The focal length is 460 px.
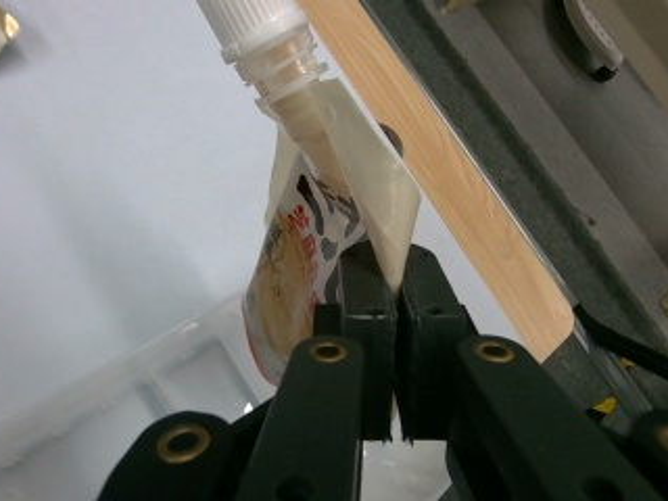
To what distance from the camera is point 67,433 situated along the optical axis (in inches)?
10.14

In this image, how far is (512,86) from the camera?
1.425 metres

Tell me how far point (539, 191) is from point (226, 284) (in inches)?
48.42

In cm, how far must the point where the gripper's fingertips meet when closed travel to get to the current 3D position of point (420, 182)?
32.9

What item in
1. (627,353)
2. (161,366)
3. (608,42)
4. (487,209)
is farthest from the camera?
(608,42)

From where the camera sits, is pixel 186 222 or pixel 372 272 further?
pixel 186 222

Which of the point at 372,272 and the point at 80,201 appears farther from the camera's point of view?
the point at 80,201

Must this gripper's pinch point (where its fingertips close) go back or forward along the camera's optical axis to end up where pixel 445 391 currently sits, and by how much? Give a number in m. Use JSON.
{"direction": "back", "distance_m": 0.035}

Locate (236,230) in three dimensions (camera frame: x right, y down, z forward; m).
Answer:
(-0.070, -0.014, 0.330)

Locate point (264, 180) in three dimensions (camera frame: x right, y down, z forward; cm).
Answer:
(-5.3, -5.4, 35.0)

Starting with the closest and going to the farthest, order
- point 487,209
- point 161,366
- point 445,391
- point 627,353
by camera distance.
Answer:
point 445,391, point 161,366, point 487,209, point 627,353

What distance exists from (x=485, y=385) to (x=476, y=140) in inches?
53.09

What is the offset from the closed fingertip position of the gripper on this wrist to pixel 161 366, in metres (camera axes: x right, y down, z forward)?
(-0.119, 0.066, 0.173)

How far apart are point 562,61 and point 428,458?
1649mm

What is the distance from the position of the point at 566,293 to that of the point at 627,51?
0.644 m

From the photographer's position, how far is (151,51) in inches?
13.98

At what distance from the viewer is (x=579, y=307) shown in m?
1.212

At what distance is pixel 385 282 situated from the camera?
9.0 centimetres

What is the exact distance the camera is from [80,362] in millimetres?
272

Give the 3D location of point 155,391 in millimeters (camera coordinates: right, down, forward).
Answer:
(-109, 86, 279)

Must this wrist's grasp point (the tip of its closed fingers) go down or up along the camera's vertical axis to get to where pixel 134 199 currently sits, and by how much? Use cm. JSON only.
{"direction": "up", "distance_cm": 4.1}

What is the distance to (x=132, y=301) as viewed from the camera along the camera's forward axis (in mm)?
292

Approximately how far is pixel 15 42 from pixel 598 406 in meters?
1.340

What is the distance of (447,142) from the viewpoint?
1.490 feet

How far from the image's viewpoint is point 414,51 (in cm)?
134.4

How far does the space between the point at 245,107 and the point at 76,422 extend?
250mm

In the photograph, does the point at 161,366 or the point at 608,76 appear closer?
the point at 161,366
